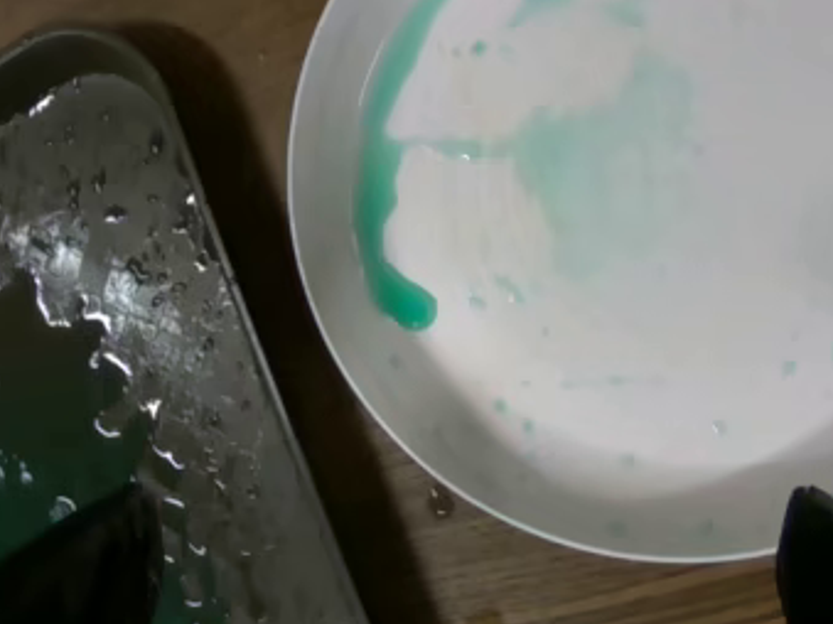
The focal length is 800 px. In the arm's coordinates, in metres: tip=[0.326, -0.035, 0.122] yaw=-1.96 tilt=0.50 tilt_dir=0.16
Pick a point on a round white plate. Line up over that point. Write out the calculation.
Round white plate: at (748, 212)
Spot straight below the gripper: (602, 355)
Error right in the image: about 0.038 m
Error up in the image: about 0.039 m
Image right, in the arm's axes = (cos(yaw), sin(yaw)) = (cos(-1.96), sin(-1.96)) = (-0.379, -0.925)
Image up, in the arm's axes = (-sin(yaw), cos(yaw)) = (0.925, -0.379)
Move = error right * image right + error up * image up = 0.038 * (-0.379, -0.925) + 0.039 * (0.925, -0.379) = (0.022, -0.050) m
Goal = tip + move = (0.326, -0.035) + (0.022, -0.050) = (0.348, -0.085) m
Distance to move = sqrt(0.022^2 + (-0.050)^2) = 0.055 m
Already lined up (within 0.02 m)? 0.055 >= 0.02, so no
